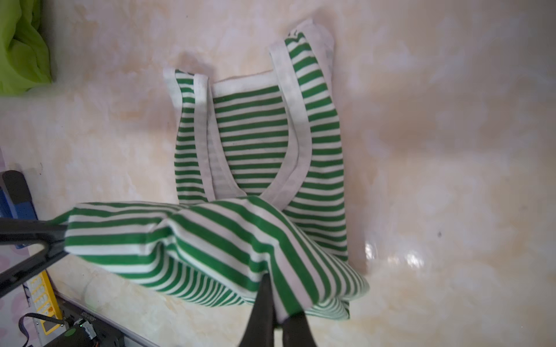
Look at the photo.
What's the depth of the point at <462, 233> in this frame? No need to be exact. Tell me briefly.
Answer:
Depth: 14 cm.
Which is the closer of the two, the point at <194, 191> or the point at <436, 273>? Tell me briefly.
Answer:
That would be the point at <436, 273>.
Tell me the distance from the viewpoint to the point at <393, 31>. No need to be exact. Tell me briefly.
Answer:
I'd estimate 14 cm.
Distance of the point at <200, 319> from the lens? No need to be exact. Tell me briefly.
Answer:
Close to 27 cm.
Which of these two is further from the camera: the point at <393, 118>, the point at <240, 53>? Tell me briefly.
Answer:
It's the point at <240, 53>.
